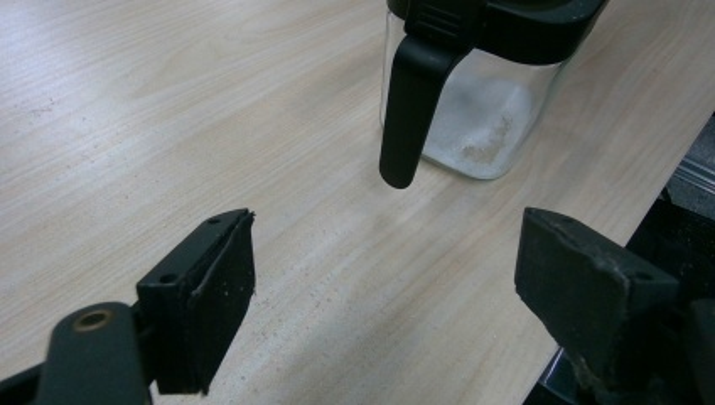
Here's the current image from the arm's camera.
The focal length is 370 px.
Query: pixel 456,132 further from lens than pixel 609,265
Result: yes
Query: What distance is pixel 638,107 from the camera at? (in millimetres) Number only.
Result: 215
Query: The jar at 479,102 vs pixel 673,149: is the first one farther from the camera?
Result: no
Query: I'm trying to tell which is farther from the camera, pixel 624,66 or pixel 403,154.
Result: pixel 624,66
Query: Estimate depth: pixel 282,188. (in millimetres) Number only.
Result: 175
